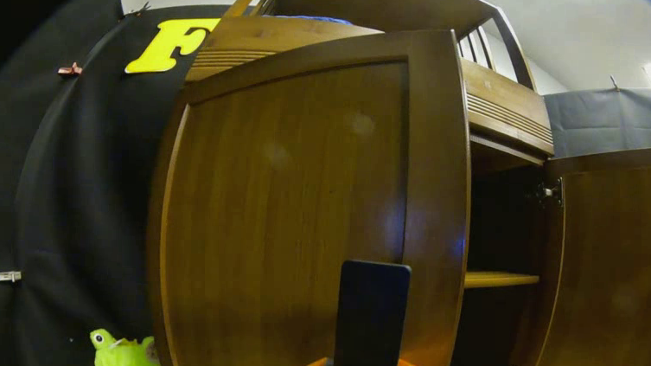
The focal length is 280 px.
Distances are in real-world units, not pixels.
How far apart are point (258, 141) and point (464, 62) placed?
0.374 meters

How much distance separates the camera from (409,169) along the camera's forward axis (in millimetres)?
146

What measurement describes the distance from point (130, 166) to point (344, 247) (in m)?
0.737

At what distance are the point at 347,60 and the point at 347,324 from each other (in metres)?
0.189

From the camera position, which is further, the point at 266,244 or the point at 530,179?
the point at 530,179

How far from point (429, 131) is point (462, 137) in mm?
19

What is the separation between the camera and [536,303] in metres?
0.315

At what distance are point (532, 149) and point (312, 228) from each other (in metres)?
0.407

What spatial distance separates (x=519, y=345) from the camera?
1.027 feet

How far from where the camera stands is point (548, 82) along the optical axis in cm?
181.5

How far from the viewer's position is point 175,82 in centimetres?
71.8

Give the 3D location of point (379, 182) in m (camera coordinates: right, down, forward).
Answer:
(0.031, -0.001, 0.156)

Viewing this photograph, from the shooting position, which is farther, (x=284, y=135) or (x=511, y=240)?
(x=511, y=240)

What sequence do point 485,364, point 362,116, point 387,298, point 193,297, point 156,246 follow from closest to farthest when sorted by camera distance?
point 387,298, point 362,116, point 193,297, point 156,246, point 485,364

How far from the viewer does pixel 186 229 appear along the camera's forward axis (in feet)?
0.719

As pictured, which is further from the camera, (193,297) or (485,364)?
(485,364)

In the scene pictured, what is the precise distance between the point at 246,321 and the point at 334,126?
165mm

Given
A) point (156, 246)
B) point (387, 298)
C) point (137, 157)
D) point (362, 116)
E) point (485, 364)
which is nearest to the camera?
point (387, 298)

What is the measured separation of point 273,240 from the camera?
0.175 metres

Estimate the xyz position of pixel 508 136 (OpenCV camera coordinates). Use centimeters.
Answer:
(26.9, -9.5, 34.8)

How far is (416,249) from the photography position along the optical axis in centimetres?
13.4

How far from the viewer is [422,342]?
11.8 cm

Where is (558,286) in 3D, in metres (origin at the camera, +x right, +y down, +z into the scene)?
(0.358, 0.161, 0.285)
